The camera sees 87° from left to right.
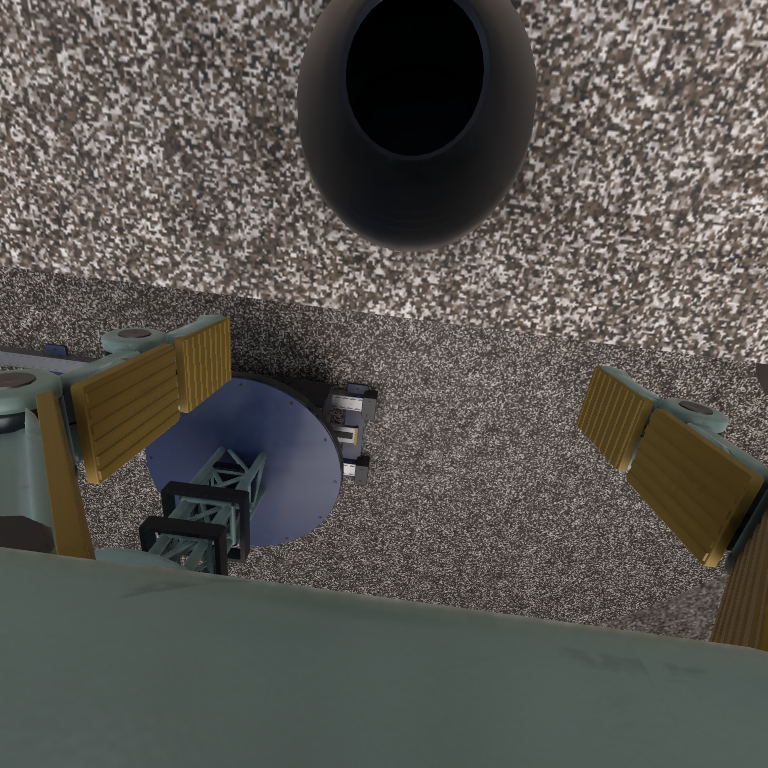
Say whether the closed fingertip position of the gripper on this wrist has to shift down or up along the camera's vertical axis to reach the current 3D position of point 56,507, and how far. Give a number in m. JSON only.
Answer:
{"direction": "down", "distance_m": 0.027}

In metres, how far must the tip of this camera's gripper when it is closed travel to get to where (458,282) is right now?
0.105

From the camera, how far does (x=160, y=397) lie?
0.476ft

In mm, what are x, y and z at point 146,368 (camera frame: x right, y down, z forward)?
(-79, -5, 134)

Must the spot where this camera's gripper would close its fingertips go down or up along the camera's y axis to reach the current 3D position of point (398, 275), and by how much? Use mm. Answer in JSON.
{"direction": "up", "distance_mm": 68}

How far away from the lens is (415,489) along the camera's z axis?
130.2 centimetres

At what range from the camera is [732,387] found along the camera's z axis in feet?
3.662

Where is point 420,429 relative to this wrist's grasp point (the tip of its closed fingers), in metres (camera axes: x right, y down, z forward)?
(0.099, 0.144, 1.019)

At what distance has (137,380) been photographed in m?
0.131

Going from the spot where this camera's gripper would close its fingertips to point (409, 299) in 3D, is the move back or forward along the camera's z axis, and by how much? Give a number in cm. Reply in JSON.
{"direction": "forward", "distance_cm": 8.1}

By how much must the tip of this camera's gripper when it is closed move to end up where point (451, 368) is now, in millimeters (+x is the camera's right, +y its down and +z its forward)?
(180, -38, 941)

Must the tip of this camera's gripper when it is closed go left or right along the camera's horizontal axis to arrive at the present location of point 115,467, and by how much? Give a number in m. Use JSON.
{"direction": "left", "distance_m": 0.096}

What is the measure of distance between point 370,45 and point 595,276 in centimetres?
18.9

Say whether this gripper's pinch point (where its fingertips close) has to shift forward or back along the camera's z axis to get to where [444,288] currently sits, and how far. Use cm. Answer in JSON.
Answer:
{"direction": "forward", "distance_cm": 7.7}

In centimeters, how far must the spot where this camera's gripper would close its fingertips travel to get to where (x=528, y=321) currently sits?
12.7

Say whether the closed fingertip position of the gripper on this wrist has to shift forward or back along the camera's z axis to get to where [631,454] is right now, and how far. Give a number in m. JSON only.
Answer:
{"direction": "back", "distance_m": 0.037}

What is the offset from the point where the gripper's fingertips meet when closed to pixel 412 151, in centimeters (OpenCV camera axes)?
(0.6, -13.4, 4.3)

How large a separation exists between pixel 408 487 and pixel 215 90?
119.1 centimetres

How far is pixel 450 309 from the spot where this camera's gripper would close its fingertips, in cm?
10.0

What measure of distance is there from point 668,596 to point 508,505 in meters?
0.702
